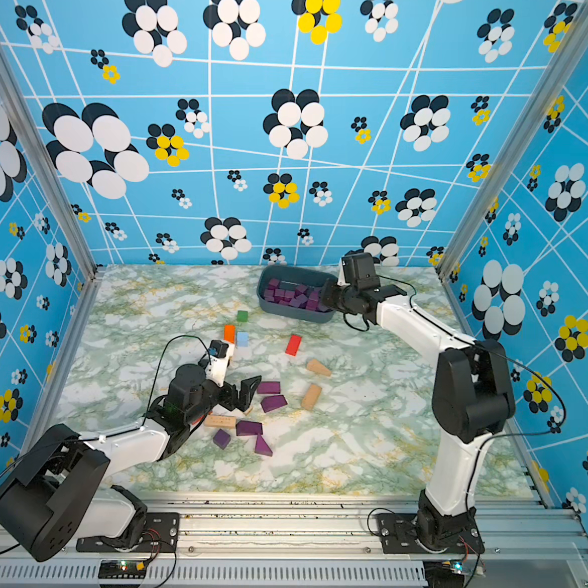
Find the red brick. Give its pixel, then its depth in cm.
(294, 341), 104.9 cm
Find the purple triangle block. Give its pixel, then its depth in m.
(262, 447), 0.845 m
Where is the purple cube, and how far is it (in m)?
(222, 439), 0.863 m
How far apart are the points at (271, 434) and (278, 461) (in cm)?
6.2
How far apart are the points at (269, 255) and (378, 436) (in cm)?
64.0
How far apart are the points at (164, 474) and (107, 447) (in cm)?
37.9
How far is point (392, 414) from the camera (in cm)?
91.5
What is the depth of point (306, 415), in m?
0.916
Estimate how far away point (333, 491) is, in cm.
80.6
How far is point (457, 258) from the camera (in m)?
1.188
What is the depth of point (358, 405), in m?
0.929
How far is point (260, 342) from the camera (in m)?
1.056
